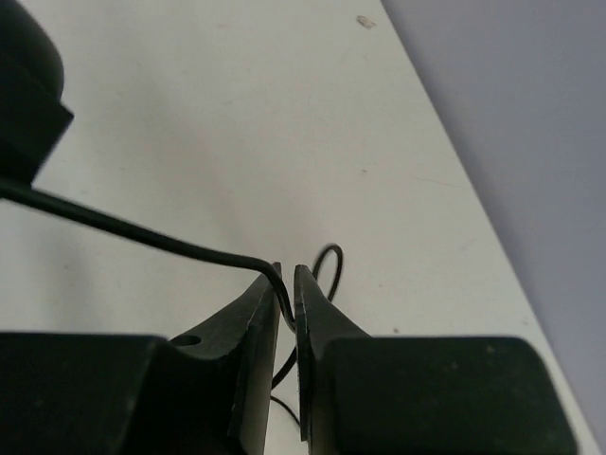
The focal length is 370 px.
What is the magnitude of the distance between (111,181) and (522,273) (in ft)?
1.781

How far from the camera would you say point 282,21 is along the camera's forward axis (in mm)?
526

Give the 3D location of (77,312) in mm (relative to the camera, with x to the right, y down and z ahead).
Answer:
(-211, 74, 342)

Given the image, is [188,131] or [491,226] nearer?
[188,131]

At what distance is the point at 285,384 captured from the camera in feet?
1.248

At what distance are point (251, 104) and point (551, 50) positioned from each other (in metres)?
0.355

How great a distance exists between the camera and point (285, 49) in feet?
1.681

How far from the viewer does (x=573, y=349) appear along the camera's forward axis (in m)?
0.485

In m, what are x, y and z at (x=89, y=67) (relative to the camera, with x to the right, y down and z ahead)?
(-0.243, -0.188, 0.417)

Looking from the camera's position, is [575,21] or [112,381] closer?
[112,381]

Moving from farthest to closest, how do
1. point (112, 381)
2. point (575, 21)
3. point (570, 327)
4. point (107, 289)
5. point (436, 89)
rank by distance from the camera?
point (436, 89), point (570, 327), point (575, 21), point (107, 289), point (112, 381)

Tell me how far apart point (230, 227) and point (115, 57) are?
244 mm

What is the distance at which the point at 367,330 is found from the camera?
0.426 metres

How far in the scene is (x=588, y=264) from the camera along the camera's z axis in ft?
1.451

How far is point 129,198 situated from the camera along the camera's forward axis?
1.272 feet

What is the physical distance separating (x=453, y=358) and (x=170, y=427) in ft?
0.112

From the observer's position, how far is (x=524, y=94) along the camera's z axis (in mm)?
457

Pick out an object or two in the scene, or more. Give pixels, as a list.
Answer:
- thin cord (142, 237)
